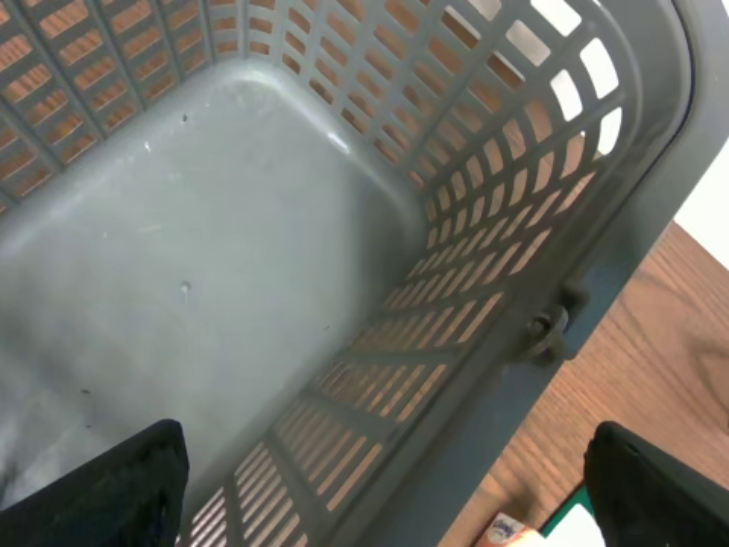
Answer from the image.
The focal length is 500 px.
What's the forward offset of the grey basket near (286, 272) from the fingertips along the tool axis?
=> The grey basket near (286, 272) is 273 millimeters ahead.
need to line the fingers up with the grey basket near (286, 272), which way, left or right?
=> Pretty sure it's left.
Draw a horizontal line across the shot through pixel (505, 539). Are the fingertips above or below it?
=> The fingertips appear above pixel (505, 539) in the shot.
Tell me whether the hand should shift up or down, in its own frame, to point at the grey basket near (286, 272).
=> You'd move down.
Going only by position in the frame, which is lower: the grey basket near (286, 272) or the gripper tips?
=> In the frame, the gripper tips appear lower than the grey basket near (286, 272).
